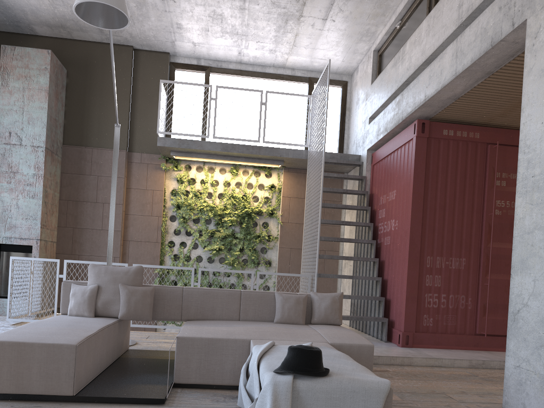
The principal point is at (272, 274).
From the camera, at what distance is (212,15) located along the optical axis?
7.60m

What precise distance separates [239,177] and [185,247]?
1776 mm

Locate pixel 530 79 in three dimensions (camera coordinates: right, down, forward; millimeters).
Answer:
(2101, -1579, 3786)

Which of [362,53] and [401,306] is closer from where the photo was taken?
[401,306]

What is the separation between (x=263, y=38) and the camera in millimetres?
8232

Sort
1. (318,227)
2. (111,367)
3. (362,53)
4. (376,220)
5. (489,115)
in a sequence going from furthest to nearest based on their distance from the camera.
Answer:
1. (362,53)
2. (376,220)
3. (318,227)
4. (489,115)
5. (111,367)

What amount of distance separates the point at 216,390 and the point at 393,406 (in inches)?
56.8

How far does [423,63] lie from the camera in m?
6.00

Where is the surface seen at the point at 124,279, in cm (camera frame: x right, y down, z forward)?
(-150, 5, 473)

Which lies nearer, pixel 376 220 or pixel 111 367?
pixel 111 367

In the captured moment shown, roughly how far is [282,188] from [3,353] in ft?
22.0

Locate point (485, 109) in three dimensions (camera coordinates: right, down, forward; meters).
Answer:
(2.74, -2.11, 5.96)

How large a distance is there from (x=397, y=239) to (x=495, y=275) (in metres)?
1.41

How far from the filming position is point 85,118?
8721mm

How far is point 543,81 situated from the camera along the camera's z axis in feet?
11.9

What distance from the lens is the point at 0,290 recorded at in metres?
7.96

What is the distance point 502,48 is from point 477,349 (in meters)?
3.83

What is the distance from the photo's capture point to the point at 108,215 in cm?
878

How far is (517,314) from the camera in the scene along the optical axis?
377 centimetres

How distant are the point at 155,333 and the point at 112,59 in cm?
374

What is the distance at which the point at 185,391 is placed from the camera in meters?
3.79

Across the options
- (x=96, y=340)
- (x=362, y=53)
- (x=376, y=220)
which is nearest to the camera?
(x=96, y=340)

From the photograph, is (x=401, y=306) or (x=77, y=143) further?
(x=77, y=143)
